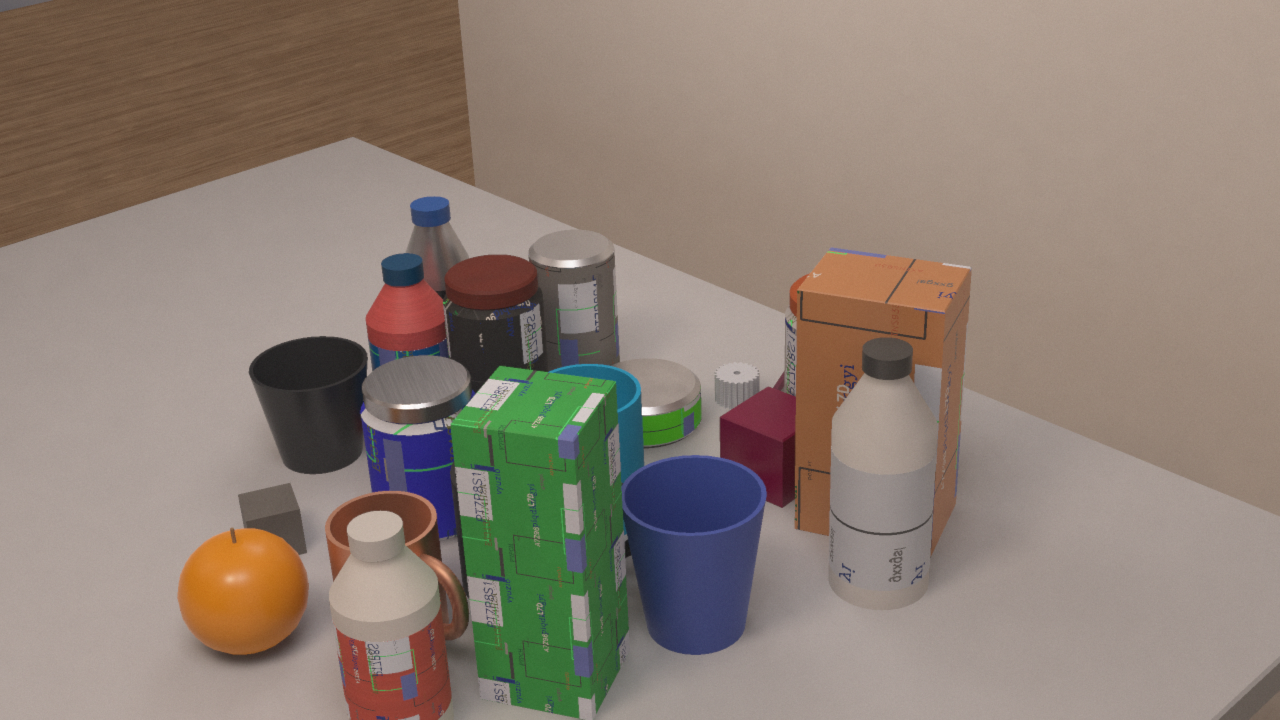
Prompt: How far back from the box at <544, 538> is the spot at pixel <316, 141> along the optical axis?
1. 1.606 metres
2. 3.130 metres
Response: 2

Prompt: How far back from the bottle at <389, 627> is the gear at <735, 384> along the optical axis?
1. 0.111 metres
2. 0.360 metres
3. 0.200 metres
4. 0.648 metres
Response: 2

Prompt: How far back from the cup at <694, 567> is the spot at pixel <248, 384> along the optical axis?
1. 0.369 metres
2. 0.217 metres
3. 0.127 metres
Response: 1

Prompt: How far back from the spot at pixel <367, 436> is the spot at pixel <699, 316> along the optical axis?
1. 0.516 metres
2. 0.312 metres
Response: 2

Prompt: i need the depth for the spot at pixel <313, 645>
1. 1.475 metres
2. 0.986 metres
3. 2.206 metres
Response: 2

